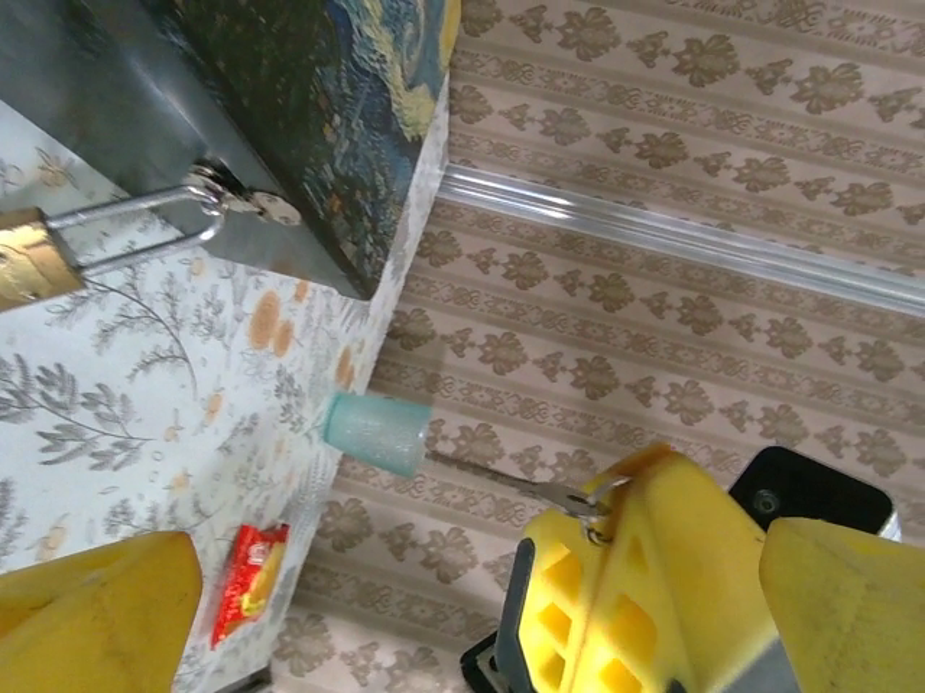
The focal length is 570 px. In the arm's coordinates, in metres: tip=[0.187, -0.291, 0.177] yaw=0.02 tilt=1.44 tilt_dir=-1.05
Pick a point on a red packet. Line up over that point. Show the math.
Red packet: pixel (249, 578)
Spot straight below the gripper: (478, 553)
Offset right in the image ≈ -0.157 m
Offset up in the image ≈ -0.334 m
Image right, in the arm's axes = (cos(yaw), sin(yaw)) = (cos(0.02), sin(0.02)) = (1.000, 0.020)
Image up, in the arm's axes = (-sin(yaw), cos(yaw)) = (-0.020, 1.000)
Move = offset right × image right + offset up × image up = -0.157 × (1.000, 0.020) + (-0.334) × (-0.020, 1.000) = (-0.150, -0.337) m
New position = tip + move = (0.187, -0.291) + (-0.150, -0.337) = (0.037, -0.628) m
Distance to move = √((-0.150)² + (-0.337)²) = 0.369 m
Lined up before the move (within 0.02 m)? 0.369 ≥ 0.02, so no
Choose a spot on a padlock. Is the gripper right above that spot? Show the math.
Padlock: pixel (26, 257)
Spot straight below the gripper: (478, 553)
Offset right in the image ≈ 0.031 m (measured in the arm's xy plane; from this camera angle, the point appears left of the landing spot)
Offset up in the image ≈ -0.058 m (measured in the arm's xy plane; from this camera angle, the point appears above the landing spot)
Image right, in the arm's axes = (cos(yaw), sin(yaw)) = (cos(0.02), sin(0.02)) = (1.000, 0.020)
Image up, in the arm's axes = (-sin(yaw), cos(yaw)) = (-0.020, 1.000)
Move = offset right × image right + offset up × image up = 0.031 × (1.000, 0.020) + (-0.058) × (-0.020, 1.000) = (0.032, -0.057) m
New position = tip + move = (0.187, -0.291) + (0.032, -0.057) = (0.219, -0.348) m
Distance to move = √(0.032² + (-0.057)²) = 0.065 m
Lined up (within 0.02 m)? 0.065 ≥ 0.02, so no
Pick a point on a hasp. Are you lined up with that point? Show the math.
Hasp: pixel (239, 195)
Spot straight below the gripper: (478, 553)
Offset right in the image ≈ 0.066 m (measured in the arm's xy plane; from this camera angle, the point appears left of the landing spot)
Offset up in the image ≈ -0.073 m (measured in the arm's xy plane; from this camera angle, the point appears above the landing spot)
Image right, in the arm's axes = (cos(yaw), sin(yaw)) = (cos(0.02), sin(0.02)) = (1.000, 0.020)
Image up, in the arm's axes = (-sin(yaw), cos(yaw)) = (-0.020, 1.000)
Move = offset right × image right + offset up × image up = 0.066 × (1.000, 0.020) + (-0.073) × (-0.020, 1.000) = (0.067, -0.072) m
New position = tip + move = (0.187, -0.291) + (0.067, -0.072) = (0.254, -0.363) m
Distance to move = √(0.067² + (-0.072)²) = 0.098 m
Lined up (within 0.02 m)? 0.098 ≥ 0.02, so no
